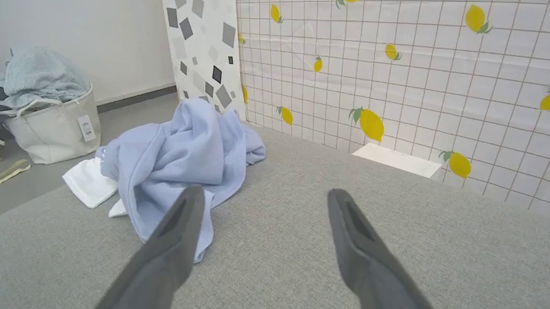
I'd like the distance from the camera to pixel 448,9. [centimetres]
69.1 centimetres
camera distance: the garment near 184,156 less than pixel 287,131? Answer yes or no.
Yes
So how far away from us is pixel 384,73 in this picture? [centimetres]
83.5 centimetres
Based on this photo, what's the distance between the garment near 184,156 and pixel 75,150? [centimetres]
116.8 centimetres
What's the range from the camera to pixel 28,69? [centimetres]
108.8 centimetres
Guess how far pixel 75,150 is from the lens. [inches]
48.5 inches
